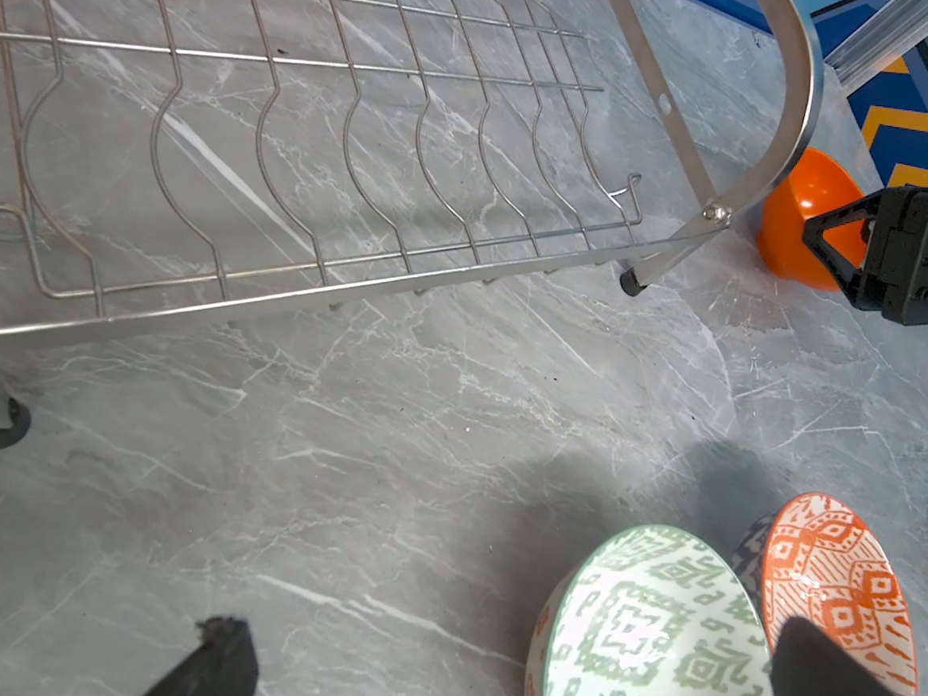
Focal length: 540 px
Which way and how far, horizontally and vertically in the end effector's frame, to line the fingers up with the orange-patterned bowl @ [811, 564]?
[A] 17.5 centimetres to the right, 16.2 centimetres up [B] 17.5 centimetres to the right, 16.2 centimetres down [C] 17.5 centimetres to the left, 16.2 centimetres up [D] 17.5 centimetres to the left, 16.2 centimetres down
B
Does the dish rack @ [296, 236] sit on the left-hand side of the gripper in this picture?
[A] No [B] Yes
B
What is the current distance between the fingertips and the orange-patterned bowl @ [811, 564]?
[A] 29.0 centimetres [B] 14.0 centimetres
A
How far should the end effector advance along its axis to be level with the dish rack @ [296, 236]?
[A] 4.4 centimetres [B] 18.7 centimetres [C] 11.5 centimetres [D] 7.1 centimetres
B
